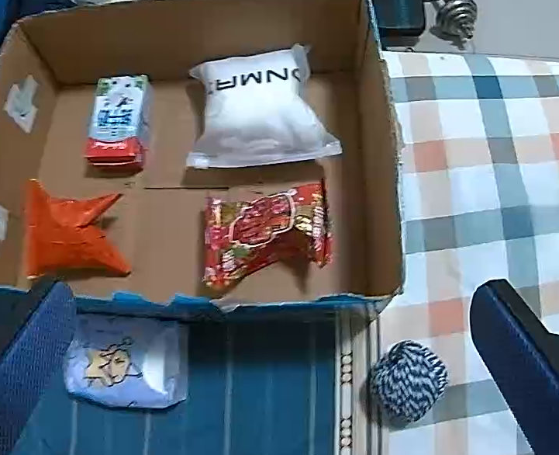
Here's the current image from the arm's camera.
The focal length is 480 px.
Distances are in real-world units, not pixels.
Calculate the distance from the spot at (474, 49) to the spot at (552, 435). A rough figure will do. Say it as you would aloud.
One hundred forty-seven centimetres

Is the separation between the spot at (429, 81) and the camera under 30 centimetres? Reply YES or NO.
NO

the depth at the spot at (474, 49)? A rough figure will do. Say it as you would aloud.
One hundred thirty-one centimetres

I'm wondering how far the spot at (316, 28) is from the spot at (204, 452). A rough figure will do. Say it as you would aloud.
Thirty-seven centimetres

